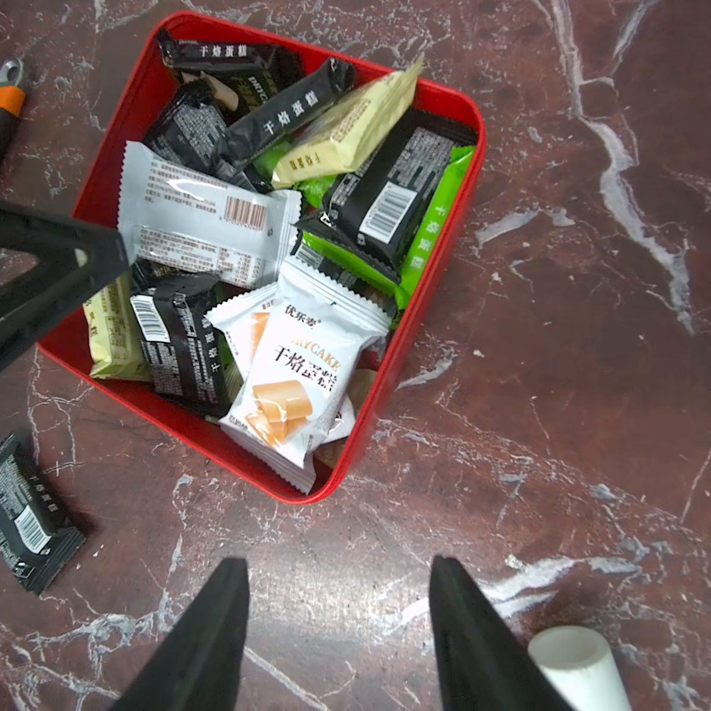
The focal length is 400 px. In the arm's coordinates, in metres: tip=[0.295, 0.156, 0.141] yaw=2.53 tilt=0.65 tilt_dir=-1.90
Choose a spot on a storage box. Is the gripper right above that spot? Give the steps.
Storage box: pixel (151, 87)
Where the gripper would land: (388, 486)
Gap right in the picture ≈ -0.124 m
Gap up in the picture ≈ 0.205 m
Picture right, in the arm's axes = (cos(yaw), sin(yaw)) = (cos(2.53), sin(2.53)) = (-0.819, 0.574)
Picture up, in the arm's axes = (-sin(yaw), cos(yaw)) = (-0.574, -0.819)
Move = gap right · picture right + gap up · picture up = -0.124 · (-0.819, 0.574) + 0.205 · (-0.574, -0.819) = (-0.016, -0.239) m
New position = tip + move = (0.295, 0.156) + (-0.016, -0.239) = (0.279, -0.083) m
Length of the move = √((-0.016)² + (-0.239)²) = 0.240 m
Lined up (within 0.02 m)? 0.240 ≥ 0.02, so no
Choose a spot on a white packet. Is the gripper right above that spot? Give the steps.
White packet: pixel (194, 223)
Where the gripper would land: (388, 486)
Gap right in the picture ≈ -0.093 m
Gap up in the picture ≈ 0.128 m
Picture right, in the arm's axes = (cos(yaw), sin(yaw)) = (cos(2.53), sin(2.53)) = (-0.819, 0.574)
Picture up, in the arm's axes = (-sin(yaw), cos(yaw)) = (-0.574, -0.819)
Move = gap right · picture right + gap up · picture up = -0.093 · (-0.819, 0.574) + 0.128 · (-0.574, -0.819) = (0.003, -0.158) m
New position = tip + move = (0.295, 0.156) + (0.003, -0.158) = (0.298, -0.002) m
Length of the move = √(0.003² + (-0.158)²) = 0.158 m
Lined up (within 0.02 m)? 0.158 ≥ 0.02, so no
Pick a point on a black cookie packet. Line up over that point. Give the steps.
Black cookie packet: pixel (253, 70)
Where the gripper would land: (388, 486)
Gap right in the picture ≈ -0.061 m
Gap up in the picture ≈ 0.202 m
Picture right, in the arm's axes = (cos(yaw), sin(yaw)) = (cos(2.53), sin(2.53)) = (-0.819, 0.574)
Picture up, in the arm's axes = (-sin(yaw), cos(yaw)) = (-0.574, -0.819)
Move = gap right · picture right + gap up · picture up = -0.061 · (-0.819, 0.574) + 0.202 · (-0.574, -0.819) = (-0.066, -0.200) m
New position = tip + move = (0.295, 0.156) + (-0.066, -0.200) = (0.229, -0.044) m
Length of the move = √((-0.066)² + (-0.200)²) = 0.211 m
Lined up to begin with (within 0.02 m)? 0.211 ≥ 0.02, so no
